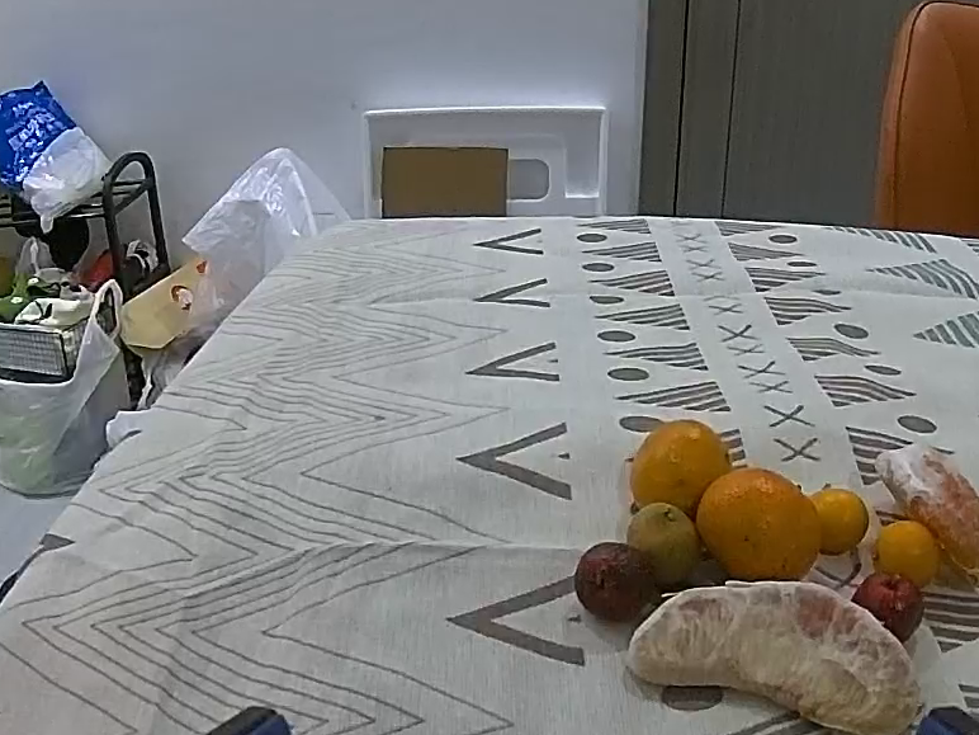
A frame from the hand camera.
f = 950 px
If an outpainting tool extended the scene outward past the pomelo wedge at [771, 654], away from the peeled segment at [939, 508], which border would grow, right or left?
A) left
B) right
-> A
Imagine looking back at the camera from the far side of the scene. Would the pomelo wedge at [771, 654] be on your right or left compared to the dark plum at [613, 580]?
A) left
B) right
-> A
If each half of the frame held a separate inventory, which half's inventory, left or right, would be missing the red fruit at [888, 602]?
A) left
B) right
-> A
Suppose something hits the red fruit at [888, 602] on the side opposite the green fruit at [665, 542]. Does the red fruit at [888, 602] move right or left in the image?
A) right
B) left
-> B
